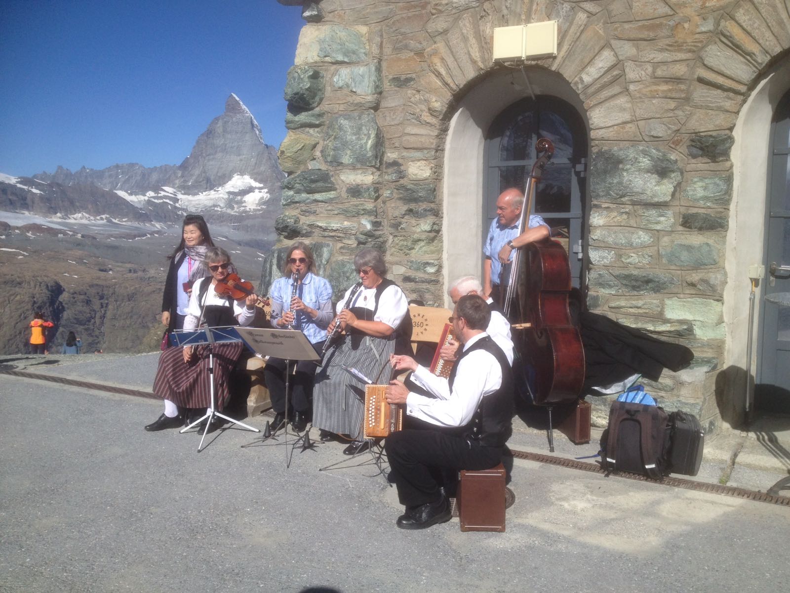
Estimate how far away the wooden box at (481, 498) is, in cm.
332.8
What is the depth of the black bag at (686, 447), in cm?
398.4
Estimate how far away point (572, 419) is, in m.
4.613
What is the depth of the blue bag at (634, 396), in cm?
437.1
